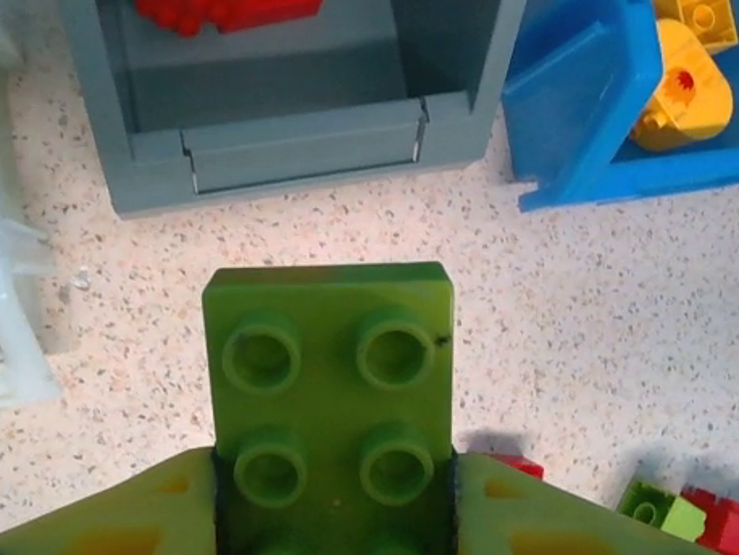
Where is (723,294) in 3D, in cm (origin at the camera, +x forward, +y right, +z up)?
(35.5, 19.3, -0.9)

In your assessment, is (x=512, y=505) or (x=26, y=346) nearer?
(x=512, y=505)

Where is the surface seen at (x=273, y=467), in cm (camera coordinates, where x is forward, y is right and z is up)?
(8.1, -1.2, -2.4)

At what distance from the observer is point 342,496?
8.1cm

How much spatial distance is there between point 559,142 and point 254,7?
0.475 ft

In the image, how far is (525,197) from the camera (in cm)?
29.1

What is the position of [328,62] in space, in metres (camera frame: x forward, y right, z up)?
(0.296, -0.020, 0.103)

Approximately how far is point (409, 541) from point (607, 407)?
279 millimetres

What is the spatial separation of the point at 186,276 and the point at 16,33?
0.131 metres

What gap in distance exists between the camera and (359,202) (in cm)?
30.2

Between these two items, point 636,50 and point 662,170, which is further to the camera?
point 662,170

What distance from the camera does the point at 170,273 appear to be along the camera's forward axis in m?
0.277

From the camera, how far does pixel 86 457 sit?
26.6cm

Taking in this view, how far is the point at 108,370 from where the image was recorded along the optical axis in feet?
0.884

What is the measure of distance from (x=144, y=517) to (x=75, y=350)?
22.2 centimetres

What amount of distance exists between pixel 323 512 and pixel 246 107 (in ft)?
0.777

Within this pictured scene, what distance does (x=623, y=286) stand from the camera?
33.8cm

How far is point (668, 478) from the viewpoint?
34.2cm

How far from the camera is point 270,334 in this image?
0.074 m

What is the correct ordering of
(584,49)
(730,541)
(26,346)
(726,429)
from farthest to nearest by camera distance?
(726,429) > (730,541) > (584,49) > (26,346)

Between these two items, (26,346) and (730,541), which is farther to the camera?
(730,541)

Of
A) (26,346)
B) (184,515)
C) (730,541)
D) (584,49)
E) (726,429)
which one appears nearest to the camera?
(184,515)

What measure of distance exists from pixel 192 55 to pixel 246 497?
246 mm
